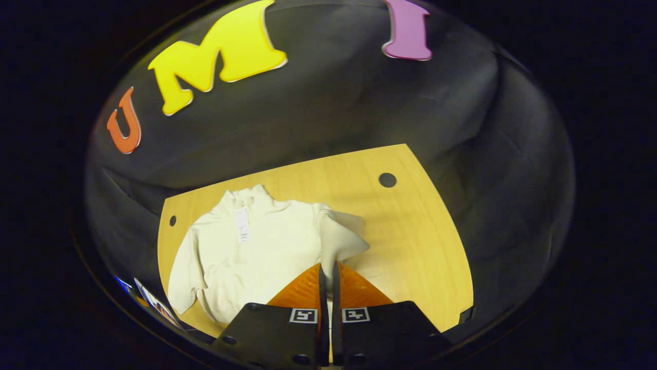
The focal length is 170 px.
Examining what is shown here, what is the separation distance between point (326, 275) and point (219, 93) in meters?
0.441

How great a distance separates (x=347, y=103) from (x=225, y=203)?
49.6cm

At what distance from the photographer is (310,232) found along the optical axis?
0.381 m

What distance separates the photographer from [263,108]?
1.091 feet

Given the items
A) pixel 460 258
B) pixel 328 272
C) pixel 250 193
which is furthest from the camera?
pixel 250 193

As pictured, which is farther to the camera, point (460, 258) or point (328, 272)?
point (460, 258)

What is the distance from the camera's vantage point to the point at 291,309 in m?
0.062

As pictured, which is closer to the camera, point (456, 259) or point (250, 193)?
point (456, 259)

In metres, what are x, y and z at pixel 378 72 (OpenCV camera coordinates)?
(0.118, -0.318, 0.289)

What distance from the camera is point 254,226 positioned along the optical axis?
1.341 ft

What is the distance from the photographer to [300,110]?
1.185 ft

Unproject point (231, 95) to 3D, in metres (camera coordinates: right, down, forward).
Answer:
(-0.227, -0.247, 0.272)

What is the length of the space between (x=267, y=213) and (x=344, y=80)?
435mm

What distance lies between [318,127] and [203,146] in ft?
1.175

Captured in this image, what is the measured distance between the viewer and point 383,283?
30.3 cm

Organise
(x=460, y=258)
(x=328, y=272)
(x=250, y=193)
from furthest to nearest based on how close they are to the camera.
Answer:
1. (x=250, y=193)
2. (x=460, y=258)
3. (x=328, y=272)

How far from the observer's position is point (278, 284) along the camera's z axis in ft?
1.011

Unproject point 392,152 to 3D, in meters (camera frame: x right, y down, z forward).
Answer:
(0.220, -0.142, 0.530)

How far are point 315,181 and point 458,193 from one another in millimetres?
665

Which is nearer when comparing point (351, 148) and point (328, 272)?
point (328, 272)

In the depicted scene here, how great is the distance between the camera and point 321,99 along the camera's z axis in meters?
0.346

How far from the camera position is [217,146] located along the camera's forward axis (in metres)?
0.393

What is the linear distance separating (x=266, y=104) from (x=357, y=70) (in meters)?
0.233
